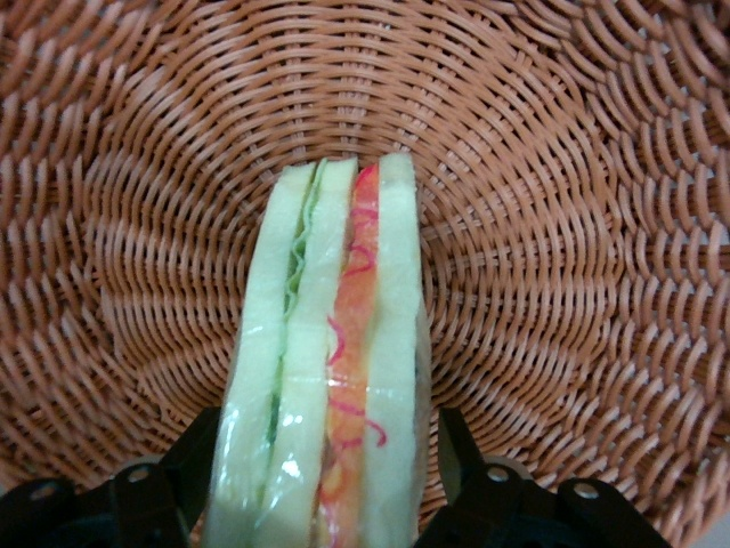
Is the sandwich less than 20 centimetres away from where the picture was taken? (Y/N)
Y
